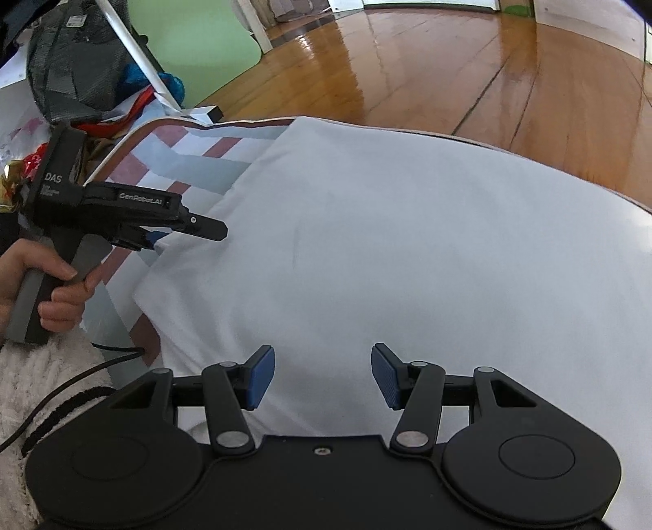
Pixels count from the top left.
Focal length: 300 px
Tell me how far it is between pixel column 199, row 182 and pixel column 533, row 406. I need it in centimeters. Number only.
52.2
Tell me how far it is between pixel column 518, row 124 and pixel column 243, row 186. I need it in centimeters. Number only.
38.4
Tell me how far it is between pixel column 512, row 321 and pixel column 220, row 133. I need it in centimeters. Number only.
60.2
